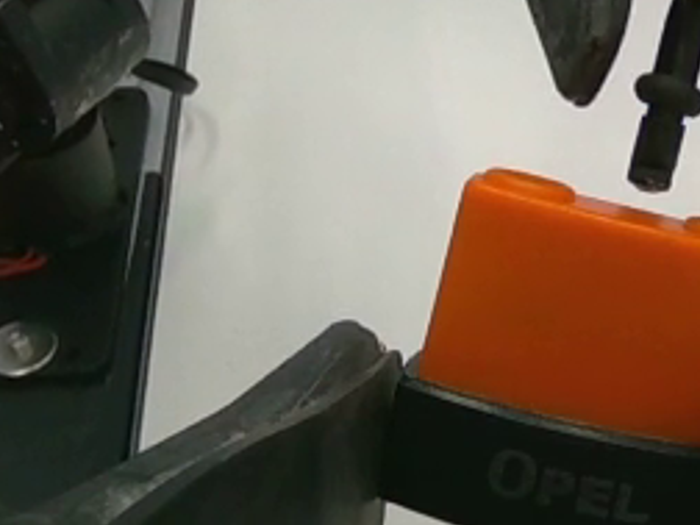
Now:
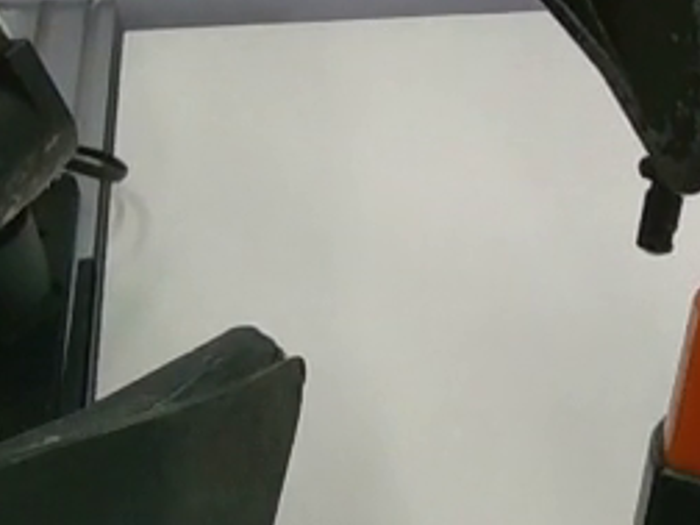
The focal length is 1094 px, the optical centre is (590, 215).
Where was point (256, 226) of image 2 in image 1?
[325, 149]
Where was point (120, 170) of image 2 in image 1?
[191, 84]
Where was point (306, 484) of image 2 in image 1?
hidden
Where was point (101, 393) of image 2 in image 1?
[162, 303]
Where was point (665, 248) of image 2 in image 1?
moved
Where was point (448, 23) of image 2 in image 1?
out of view
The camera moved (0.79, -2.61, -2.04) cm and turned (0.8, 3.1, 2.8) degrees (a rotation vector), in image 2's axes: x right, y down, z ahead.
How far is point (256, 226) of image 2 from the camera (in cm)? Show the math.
In image 1: (325, 149)
Lens distortion: small
Without the rotation = (325, 149) rotated by (-0.8, -3.1, -2.8) degrees = (259, 178)
Disparity in y = 178 - 226 = -48 px
Pixels from centre = 178 - 215 = -37 px
Depth = (focal length × move down - pixels from centre × move ahead) / disparity = (1094 × (-2.61) - (-37) × (-2.04)) / (-48) = (-2855.34 - 75.48) / (-48) = -2930.82 / (-48) = 61.1 cm
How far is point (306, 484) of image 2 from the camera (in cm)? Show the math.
In image 1: hidden, so can't triangulate
Estimated depth ≈ 48.9 cm
